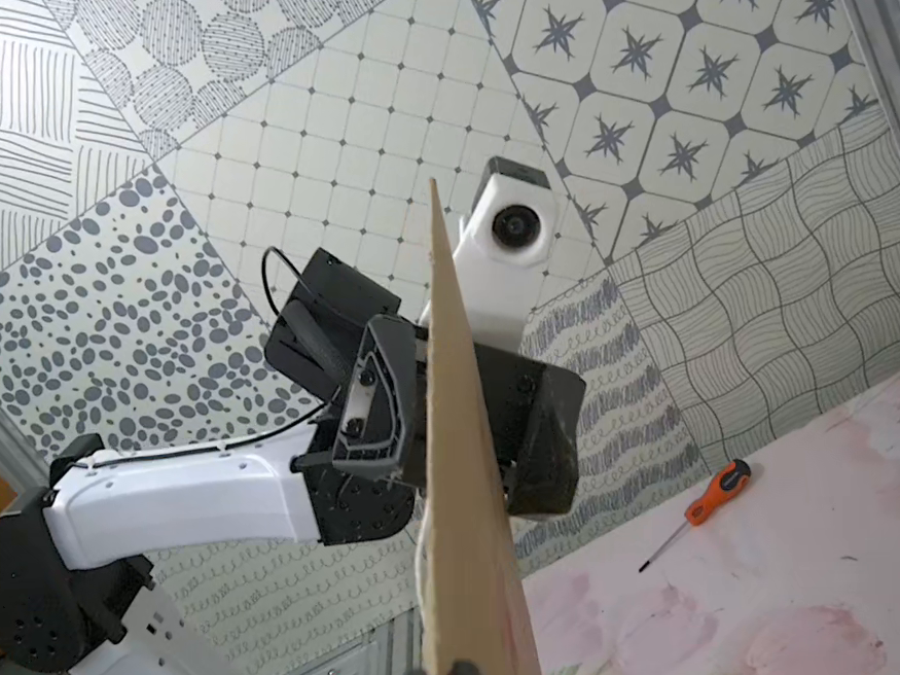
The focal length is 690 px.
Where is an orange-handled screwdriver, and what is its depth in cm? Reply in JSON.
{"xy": [730, 480], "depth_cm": 73.4}
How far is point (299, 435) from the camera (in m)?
0.45
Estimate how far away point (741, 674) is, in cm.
58.1
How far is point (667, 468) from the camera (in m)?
0.83
